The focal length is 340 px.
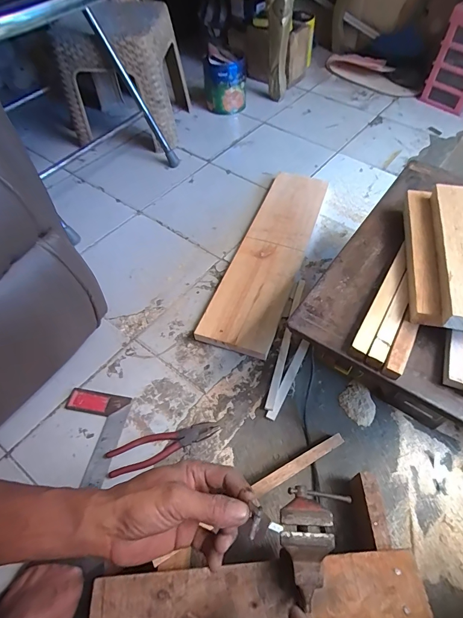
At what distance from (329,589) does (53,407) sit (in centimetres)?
55.7

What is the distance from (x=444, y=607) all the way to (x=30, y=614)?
573 millimetres

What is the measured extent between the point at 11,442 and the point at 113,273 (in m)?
0.417

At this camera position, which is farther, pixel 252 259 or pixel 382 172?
pixel 382 172

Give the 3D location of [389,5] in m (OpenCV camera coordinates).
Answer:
(0.611, -1.159, 1.342)

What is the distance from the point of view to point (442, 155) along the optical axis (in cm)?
110.9

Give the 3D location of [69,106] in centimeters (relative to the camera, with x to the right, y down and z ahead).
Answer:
(-52.3, -65.5, 118.5)

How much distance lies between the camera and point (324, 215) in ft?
3.086

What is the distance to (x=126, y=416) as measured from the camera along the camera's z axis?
644mm

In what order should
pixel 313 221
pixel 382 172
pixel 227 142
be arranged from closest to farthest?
pixel 313 221
pixel 382 172
pixel 227 142

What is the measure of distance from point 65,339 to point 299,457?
1.486ft

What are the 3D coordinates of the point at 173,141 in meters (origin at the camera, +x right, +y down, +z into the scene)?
(-0.187, -0.545, 1.162)

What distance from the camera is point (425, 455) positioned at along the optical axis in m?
0.574

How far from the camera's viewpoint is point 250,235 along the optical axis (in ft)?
2.876

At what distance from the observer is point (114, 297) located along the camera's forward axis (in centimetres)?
81.2

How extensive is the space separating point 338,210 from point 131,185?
24.12 inches

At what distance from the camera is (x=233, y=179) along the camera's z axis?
42.17 inches

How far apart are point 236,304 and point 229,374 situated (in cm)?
15.4

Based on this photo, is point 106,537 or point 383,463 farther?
point 383,463

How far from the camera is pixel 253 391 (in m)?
0.672

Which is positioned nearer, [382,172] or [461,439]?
[461,439]

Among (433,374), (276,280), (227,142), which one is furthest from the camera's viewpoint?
(227,142)

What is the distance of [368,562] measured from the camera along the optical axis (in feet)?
1.334
